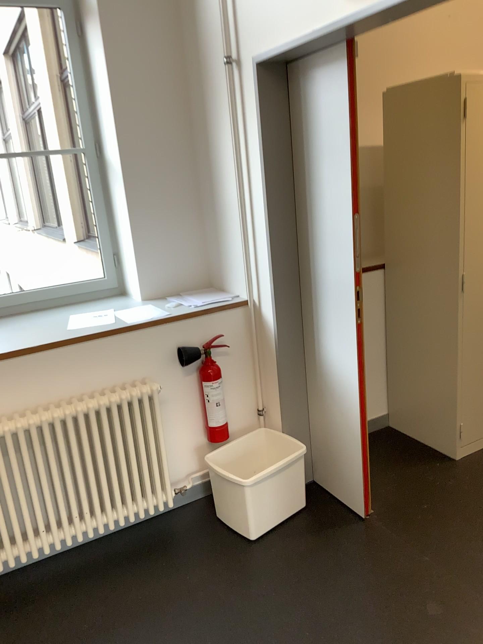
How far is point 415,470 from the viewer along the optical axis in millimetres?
2777

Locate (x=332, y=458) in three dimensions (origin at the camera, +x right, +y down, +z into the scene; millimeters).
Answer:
(438, 683, 2574)

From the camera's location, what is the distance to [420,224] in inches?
107

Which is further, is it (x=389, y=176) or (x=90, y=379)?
(x=389, y=176)

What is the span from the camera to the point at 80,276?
3.02 meters

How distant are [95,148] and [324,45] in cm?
140

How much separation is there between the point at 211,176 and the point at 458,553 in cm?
204

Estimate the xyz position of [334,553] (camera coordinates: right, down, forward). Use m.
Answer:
(0.39, 0.99, 2.23)

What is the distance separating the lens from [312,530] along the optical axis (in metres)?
2.38

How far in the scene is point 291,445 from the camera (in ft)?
8.61

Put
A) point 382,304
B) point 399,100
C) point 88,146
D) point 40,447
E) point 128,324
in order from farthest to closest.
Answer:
1. point 382,304
2. point 88,146
3. point 399,100
4. point 128,324
5. point 40,447

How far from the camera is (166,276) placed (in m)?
2.94

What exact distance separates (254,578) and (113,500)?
2.27 feet

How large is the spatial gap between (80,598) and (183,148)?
7.04 feet

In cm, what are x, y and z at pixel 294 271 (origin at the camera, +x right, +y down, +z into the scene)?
(24, -20, 244)

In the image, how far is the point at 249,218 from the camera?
2520 mm

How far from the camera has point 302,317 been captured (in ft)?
8.16

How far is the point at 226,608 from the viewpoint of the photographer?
2006 millimetres

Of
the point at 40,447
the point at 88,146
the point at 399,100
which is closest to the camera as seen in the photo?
the point at 40,447

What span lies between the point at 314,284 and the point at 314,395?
1.77ft

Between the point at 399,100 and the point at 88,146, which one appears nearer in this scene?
the point at 399,100

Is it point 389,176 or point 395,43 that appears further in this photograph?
point 395,43

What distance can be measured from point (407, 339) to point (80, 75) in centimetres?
225
